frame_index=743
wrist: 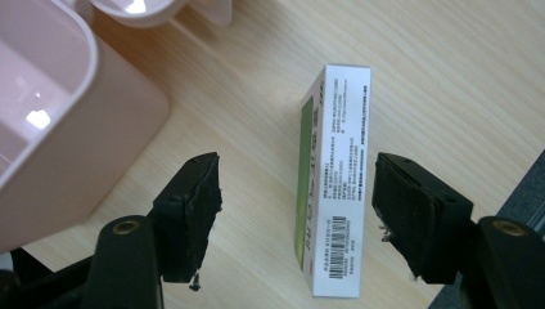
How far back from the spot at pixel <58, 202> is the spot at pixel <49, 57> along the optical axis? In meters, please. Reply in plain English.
Depth difference is 0.068 m.
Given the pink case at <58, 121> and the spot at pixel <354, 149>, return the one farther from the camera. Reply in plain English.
The spot at pixel <354, 149> is deeper.
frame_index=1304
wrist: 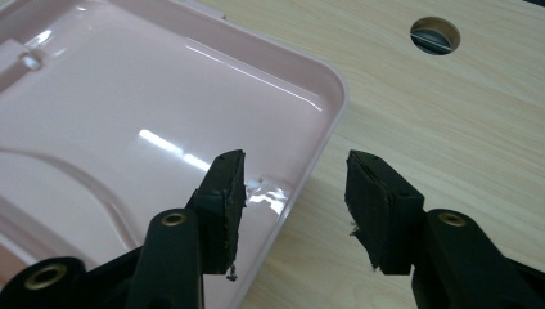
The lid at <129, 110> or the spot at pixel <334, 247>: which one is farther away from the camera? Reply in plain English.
The lid at <129, 110> is more distant.
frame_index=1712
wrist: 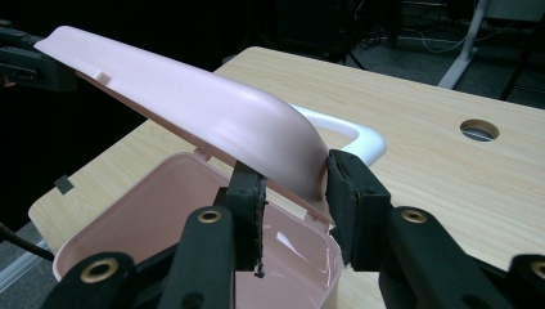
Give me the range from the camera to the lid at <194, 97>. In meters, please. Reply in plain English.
Estimated at 0.086 m.
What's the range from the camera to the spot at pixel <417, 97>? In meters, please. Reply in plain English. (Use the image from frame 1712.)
Maybe 0.493 m.
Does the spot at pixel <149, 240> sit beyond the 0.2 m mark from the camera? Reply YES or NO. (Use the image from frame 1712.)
YES
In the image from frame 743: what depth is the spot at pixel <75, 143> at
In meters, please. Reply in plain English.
It's about 0.151 m away.
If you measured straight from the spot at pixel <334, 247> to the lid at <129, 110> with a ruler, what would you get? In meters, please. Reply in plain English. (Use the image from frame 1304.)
I'd say 0.225 m.
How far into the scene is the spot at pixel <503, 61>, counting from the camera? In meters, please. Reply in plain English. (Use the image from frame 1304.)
That's 0.272 m.
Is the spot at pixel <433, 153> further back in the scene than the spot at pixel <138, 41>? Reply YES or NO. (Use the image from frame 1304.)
NO
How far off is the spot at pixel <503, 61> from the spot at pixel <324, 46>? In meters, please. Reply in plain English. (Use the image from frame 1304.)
approx 0.175 m
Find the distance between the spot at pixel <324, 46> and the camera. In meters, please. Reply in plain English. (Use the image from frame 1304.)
I'd say 0.286 m.
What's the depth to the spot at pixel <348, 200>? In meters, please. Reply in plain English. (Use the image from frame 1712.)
0.077 m.
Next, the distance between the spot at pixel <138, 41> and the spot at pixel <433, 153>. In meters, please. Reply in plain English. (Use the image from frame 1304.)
Roughly 0.312 m in a straight line.
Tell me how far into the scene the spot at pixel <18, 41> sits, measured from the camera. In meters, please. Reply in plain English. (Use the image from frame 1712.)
It's 0.204 m away.
